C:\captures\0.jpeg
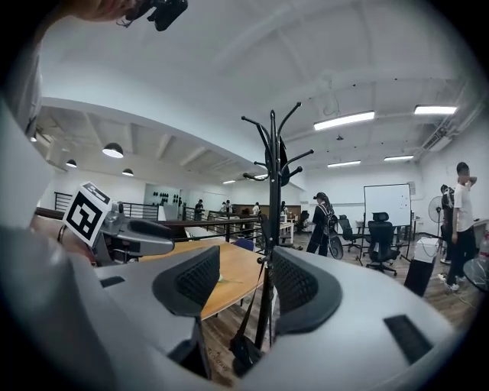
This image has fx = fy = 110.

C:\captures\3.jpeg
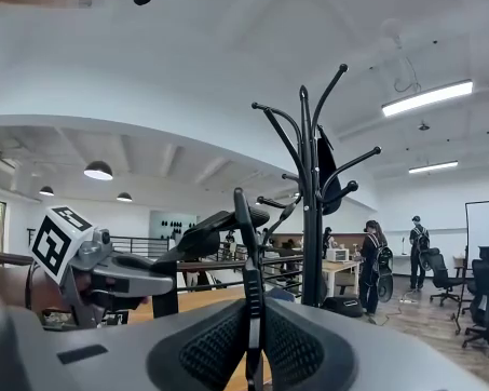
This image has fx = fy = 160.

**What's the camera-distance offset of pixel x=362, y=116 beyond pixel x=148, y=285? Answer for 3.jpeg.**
8.0ft

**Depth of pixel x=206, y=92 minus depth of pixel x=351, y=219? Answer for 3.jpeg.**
-9.8ft

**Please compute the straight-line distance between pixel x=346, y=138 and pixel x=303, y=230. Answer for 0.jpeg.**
13.8ft

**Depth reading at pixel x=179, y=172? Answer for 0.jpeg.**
18.4ft

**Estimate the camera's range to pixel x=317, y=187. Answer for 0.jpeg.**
15.9ft

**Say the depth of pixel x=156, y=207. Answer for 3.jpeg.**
18.5ft

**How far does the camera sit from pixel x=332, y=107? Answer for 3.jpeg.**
8.6ft

